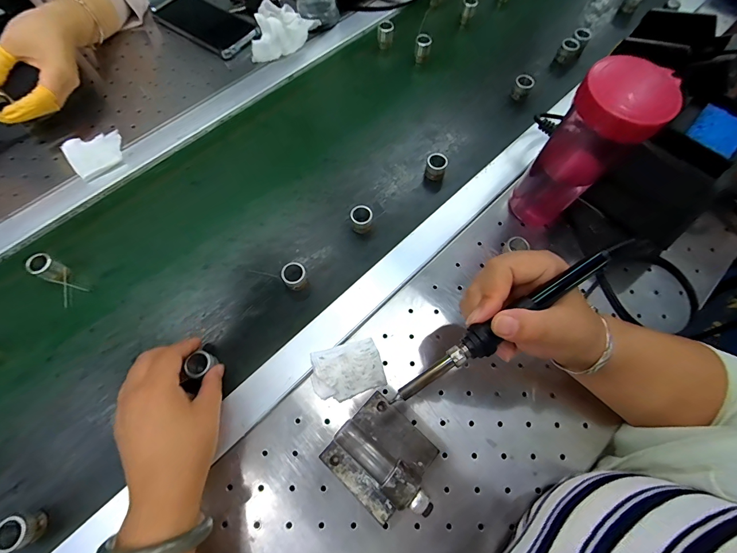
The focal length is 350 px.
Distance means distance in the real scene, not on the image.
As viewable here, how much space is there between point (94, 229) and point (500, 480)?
1.687 feet

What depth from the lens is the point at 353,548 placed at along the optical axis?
0.296 m

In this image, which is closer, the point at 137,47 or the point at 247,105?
the point at 247,105

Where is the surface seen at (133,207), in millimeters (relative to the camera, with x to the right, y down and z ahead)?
(-287, -84, 424)

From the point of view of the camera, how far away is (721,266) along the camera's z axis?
0.397 m

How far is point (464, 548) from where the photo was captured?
0.977 feet

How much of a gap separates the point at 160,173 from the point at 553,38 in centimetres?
73.4

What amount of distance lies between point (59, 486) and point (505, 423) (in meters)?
0.421

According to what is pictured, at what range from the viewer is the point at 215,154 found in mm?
453

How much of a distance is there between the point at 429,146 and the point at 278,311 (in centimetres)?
29.3

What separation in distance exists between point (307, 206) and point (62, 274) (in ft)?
0.907

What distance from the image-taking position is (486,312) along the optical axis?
0.228m

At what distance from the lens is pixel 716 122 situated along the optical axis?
321 millimetres

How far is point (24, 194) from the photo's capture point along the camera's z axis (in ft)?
1.400

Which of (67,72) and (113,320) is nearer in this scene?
(113,320)

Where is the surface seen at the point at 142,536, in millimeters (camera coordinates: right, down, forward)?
(-150, 172, 229)

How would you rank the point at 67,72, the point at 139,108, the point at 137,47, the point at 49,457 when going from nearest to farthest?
the point at 49,457, the point at 67,72, the point at 139,108, the point at 137,47

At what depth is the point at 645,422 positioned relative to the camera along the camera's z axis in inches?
11.89

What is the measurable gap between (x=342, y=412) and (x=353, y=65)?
503 mm

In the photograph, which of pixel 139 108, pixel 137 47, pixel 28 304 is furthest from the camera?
pixel 137 47

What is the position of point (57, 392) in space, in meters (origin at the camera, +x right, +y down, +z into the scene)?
(-0.310, 0.115, 0.345)

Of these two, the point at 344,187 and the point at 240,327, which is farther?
the point at 344,187

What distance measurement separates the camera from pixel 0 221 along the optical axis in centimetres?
41.1
